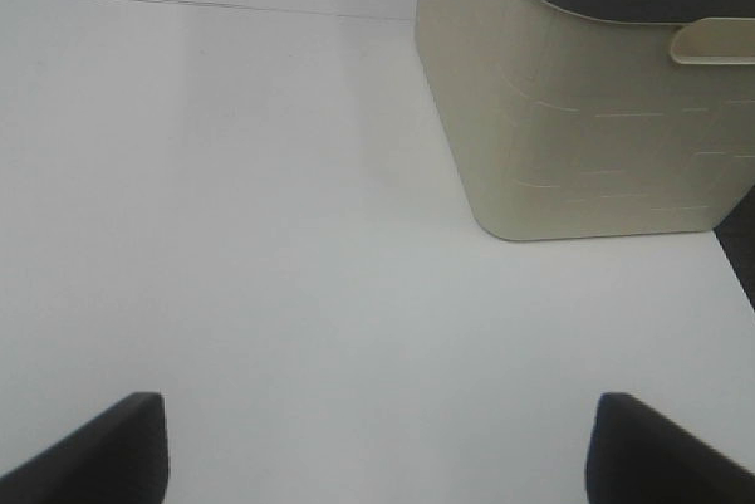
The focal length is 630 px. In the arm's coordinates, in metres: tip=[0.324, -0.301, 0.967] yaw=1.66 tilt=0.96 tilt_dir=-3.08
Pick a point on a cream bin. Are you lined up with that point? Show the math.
Cream bin: pixel (592, 121)
Where the gripper would land, going straight down: below the image
Error right in the image ≈ 0.142 m
Error up in the image ≈ 0.250 m
Image right, in the arm's axes = (cos(yaw), sin(yaw)) = (cos(1.66), sin(1.66)) = (-0.089, 0.996)
Image up, in the arm's axes = (-sin(yaw), cos(yaw)) = (-0.996, -0.089)
Move = error right * image right + error up * image up = 0.142 * (-0.089, 0.996) + 0.250 * (-0.996, -0.089) = (-0.262, 0.119) m
Target = tip + move = (0.324, -0.301) + (-0.262, 0.119) = (0.062, -0.182) m
Length of the move = sqrt((-0.262)^2 + 0.119^2) = 0.288 m
Lined up (within 0.02 m)? 0.288 >= 0.02, so no
